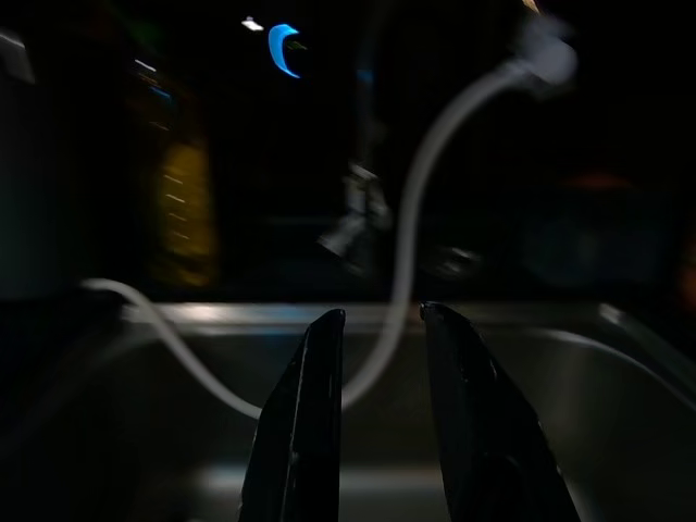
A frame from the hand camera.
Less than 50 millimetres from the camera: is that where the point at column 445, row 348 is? no
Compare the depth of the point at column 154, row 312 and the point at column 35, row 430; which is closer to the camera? the point at column 35, row 430
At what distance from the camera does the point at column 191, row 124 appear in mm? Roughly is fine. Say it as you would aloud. four hundred forty-eight millimetres
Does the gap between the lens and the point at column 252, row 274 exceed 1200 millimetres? no
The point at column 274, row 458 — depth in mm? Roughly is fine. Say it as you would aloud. sixty-four millimetres
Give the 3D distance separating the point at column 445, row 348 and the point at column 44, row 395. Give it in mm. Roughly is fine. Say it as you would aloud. three hundred eighty-seven millimetres
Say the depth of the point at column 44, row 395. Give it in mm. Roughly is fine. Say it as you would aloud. three hundred fifty-two millimetres
